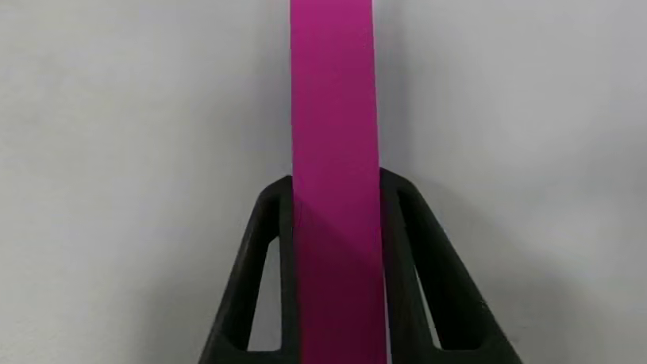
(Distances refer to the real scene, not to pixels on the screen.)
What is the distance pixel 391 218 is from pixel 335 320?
2.6cm

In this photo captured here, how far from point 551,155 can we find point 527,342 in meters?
0.049

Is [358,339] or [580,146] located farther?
[580,146]

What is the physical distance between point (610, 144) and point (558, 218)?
1.01 inches

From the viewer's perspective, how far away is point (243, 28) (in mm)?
138

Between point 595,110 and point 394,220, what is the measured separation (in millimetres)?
72

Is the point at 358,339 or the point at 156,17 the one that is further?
the point at 156,17

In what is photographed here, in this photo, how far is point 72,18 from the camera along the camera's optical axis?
13.4 cm

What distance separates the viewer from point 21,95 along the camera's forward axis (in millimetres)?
128

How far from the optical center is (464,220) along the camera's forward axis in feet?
0.433

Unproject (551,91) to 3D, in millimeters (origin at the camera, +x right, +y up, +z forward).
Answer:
(61, 24, 143)

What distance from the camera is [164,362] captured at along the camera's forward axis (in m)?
0.117

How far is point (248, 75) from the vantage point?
135mm

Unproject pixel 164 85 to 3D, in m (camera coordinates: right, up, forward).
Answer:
(-0.041, 0.025, 0.133)

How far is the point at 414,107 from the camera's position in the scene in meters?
0.138

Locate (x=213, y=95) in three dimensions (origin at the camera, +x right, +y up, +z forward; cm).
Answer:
(-2.9, 2.2, 13.3)

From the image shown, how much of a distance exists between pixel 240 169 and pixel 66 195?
4.3 centimetres

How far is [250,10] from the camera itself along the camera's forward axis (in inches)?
5.50

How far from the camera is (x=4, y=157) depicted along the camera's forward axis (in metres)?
0.124

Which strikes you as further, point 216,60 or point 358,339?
point 216,60

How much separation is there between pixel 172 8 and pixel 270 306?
0.269ft
